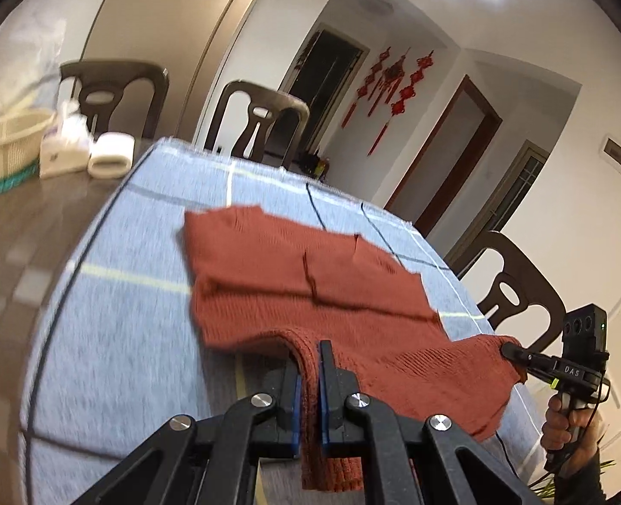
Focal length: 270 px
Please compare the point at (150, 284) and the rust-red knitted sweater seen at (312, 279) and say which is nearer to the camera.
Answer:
The point at (150, 284)
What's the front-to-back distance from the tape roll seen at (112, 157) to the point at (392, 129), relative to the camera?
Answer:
About 84 inches
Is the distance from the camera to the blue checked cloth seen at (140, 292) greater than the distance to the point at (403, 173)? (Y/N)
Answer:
N
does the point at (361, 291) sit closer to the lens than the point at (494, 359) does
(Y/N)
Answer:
N
